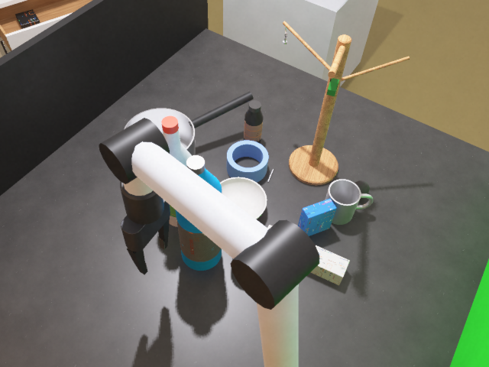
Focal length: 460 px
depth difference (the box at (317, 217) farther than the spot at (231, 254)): 52.1 centimetres
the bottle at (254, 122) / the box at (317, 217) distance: 29.9 centimetres
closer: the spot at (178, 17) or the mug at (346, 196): The mug at (346, 196)
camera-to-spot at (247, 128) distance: 116.6 centimetres
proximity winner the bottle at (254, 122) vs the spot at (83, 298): The spot at (83, 298)
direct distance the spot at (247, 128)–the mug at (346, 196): 29.9 centimetres
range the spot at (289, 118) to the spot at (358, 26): 119.8 centimetres
